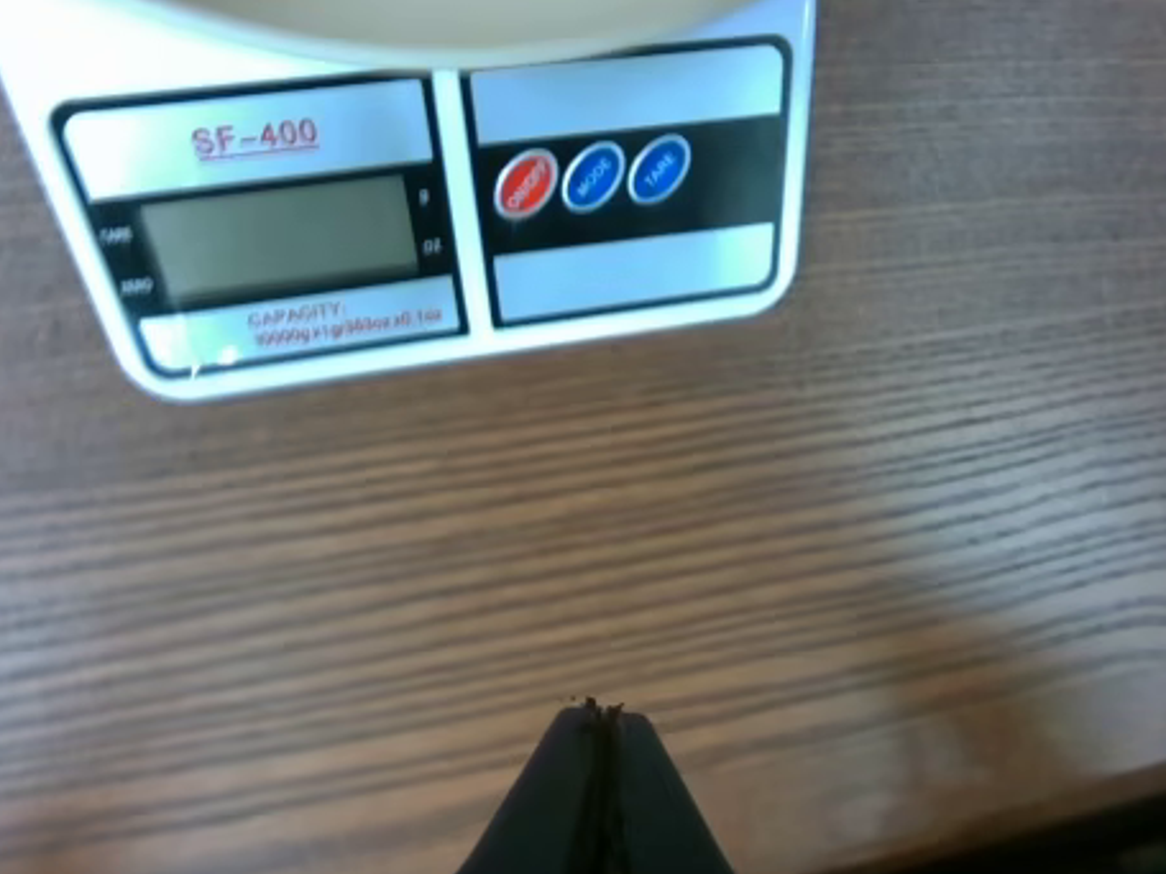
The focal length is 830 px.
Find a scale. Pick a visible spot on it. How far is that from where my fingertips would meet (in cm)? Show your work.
Where the fingertips would meet: pixel (604, 753), depth ~ 9.5 cm
Scale: pixel (341, 223), depth ~ 16.8 cm
Forward = object depth - fingertip depth = 16.8 - 9.5 = 7.3 cm
Right of the fingertips ~ -5.4 cm
Down from the fingertips ~ -8.2 cm
Total distance = sqrt(forward**2 + right**2 + down**2) = sqrt(7.3**2 + (-5.4)**2 + (-8.2)**2) = 12.2 cm
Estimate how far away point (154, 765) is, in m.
0.236
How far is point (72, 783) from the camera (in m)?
0.232
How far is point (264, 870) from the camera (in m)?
0.261
